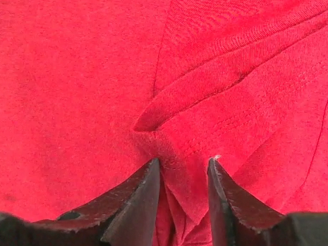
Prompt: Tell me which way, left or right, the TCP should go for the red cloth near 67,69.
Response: Left, I think.

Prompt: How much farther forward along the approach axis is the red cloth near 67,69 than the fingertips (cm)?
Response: Approx. 3.7 centimetres.

